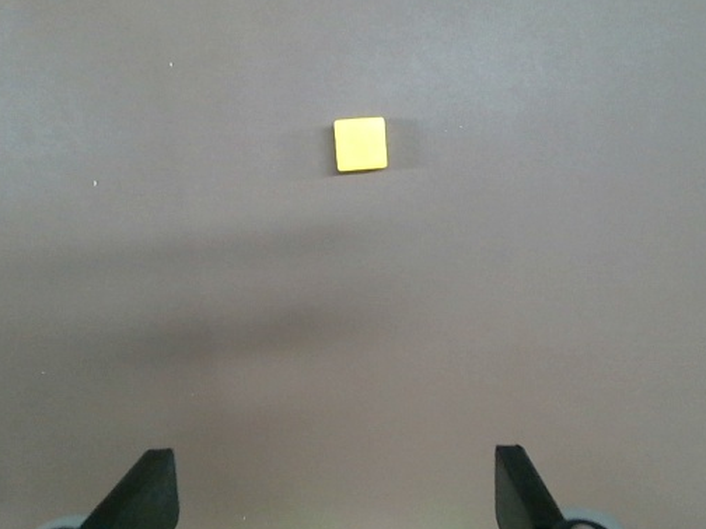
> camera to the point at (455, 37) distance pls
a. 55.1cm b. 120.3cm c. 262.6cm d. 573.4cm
a
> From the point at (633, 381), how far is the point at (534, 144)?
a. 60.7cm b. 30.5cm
b
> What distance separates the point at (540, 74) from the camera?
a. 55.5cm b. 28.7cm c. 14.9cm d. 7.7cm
a
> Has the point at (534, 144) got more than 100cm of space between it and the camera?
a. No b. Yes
a
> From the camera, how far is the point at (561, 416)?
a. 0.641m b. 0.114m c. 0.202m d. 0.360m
a
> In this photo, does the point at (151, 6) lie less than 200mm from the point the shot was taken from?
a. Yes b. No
b
